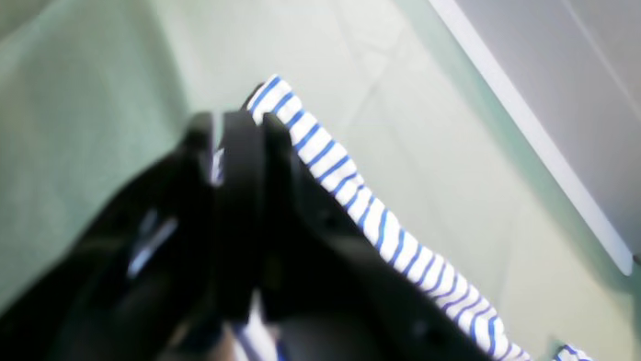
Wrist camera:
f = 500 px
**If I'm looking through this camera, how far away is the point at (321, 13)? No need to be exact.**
19in

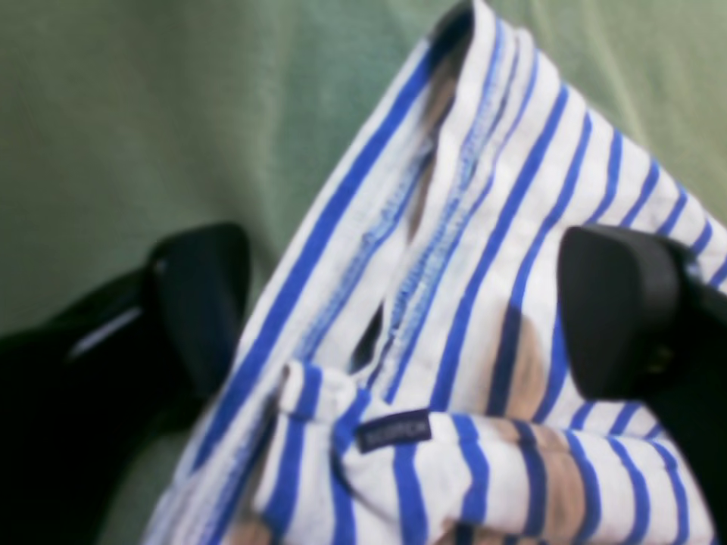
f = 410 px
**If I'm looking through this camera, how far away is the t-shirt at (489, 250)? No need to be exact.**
5in

